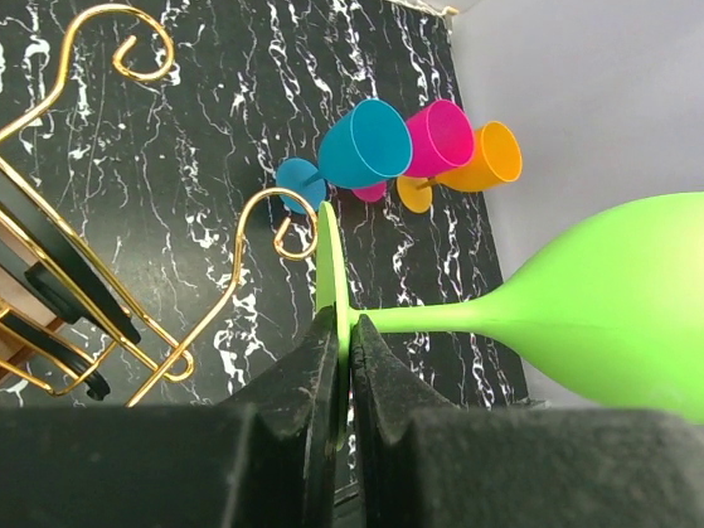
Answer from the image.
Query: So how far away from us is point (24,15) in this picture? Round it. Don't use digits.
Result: Forty-seven centimetres.
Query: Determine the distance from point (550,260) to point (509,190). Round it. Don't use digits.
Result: Seventy-six centimetres.
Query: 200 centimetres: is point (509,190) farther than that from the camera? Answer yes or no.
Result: No.
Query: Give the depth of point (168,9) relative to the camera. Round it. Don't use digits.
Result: Fifty-seven centimetres.
